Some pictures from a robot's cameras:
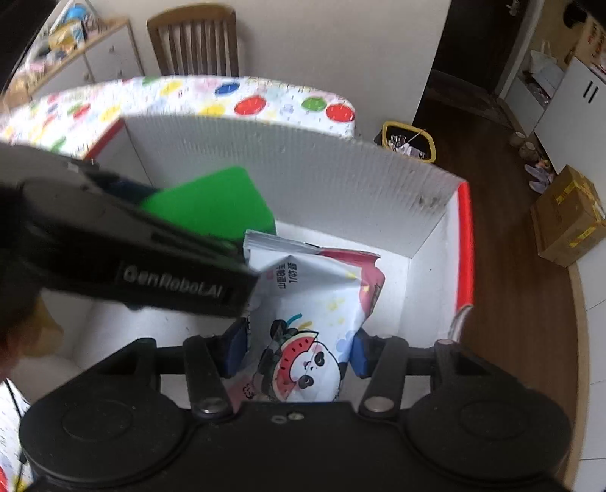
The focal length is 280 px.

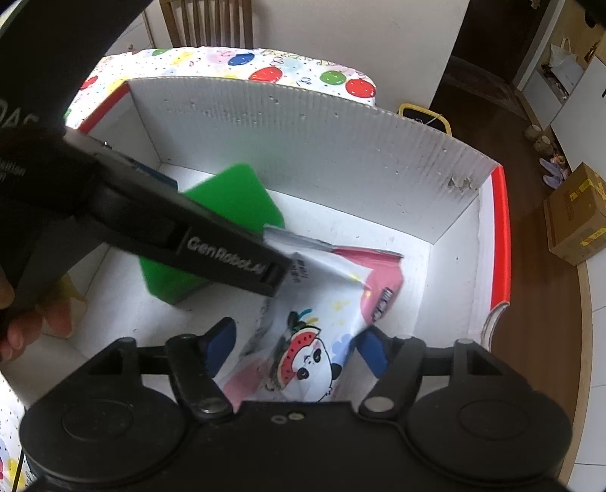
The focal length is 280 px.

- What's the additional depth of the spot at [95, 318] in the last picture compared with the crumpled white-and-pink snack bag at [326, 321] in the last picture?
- 7.1 centimeters
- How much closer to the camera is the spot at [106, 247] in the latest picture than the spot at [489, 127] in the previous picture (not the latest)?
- 141.8 centimeters
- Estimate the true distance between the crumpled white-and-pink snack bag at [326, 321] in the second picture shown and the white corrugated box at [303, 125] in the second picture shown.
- 12.2 centimeters
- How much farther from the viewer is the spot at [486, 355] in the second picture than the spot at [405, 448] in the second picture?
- 3.2 centimeters
